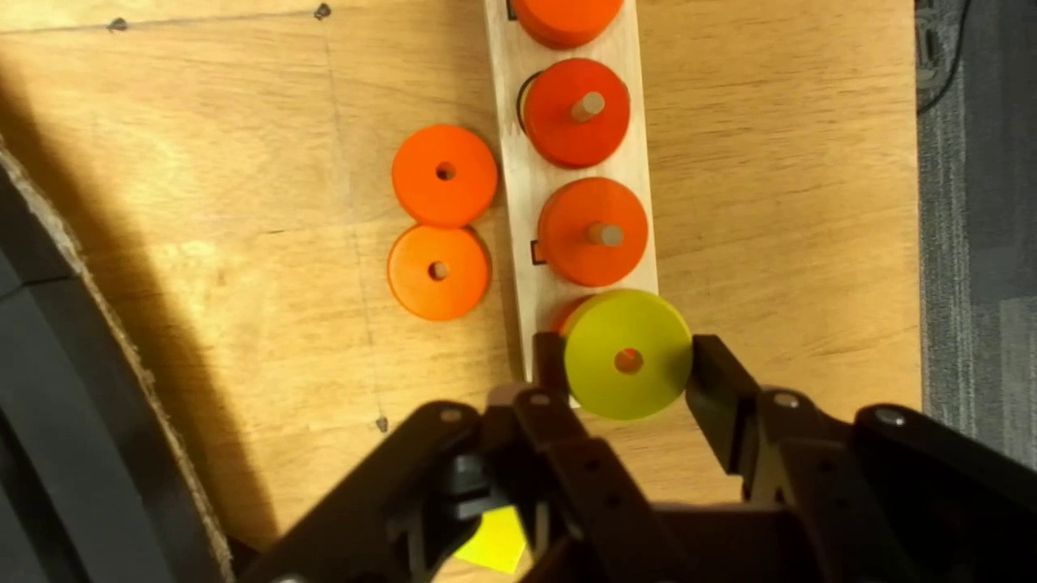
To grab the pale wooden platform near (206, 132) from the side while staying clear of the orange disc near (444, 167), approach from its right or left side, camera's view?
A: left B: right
A
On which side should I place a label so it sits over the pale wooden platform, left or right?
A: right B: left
B
